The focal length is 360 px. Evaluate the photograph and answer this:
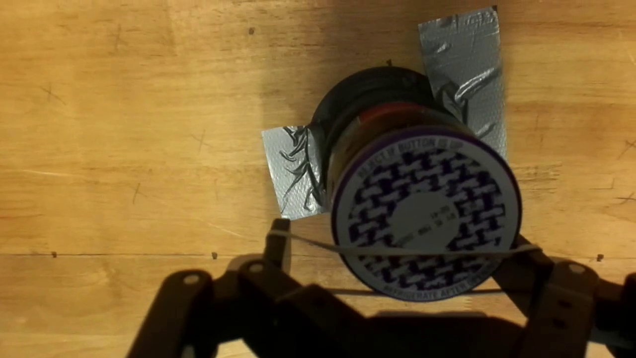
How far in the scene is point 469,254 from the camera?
0.127 metres

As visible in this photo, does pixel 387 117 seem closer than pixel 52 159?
Yes

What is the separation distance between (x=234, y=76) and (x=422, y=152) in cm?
17.0

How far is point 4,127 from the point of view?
0.883 feet

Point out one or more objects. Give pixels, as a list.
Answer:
- thin rubber band [423,252]

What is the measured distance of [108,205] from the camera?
283mm

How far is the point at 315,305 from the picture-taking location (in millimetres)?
90

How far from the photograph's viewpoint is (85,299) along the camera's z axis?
31.0 centimetres

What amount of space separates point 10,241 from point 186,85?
20.2 centimetres

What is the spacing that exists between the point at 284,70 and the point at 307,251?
13.6cm

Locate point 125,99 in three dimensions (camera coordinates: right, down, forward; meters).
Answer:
(-0.137, -0.058, 0.258)

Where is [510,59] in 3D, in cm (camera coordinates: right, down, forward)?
(12.3, -7.8, 23.5)

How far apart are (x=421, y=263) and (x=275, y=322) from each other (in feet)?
0.191

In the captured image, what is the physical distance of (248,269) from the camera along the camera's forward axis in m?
0.113

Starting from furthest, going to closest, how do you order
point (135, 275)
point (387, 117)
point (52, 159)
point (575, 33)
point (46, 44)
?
point (135, 275) → point (52, 159) → point (46, 44) → point (575, 33) → point (387, 117)

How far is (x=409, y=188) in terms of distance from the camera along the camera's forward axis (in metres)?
0.123

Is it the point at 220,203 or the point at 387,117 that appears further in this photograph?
the point at 220,203

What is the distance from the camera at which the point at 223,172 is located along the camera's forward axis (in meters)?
0.269
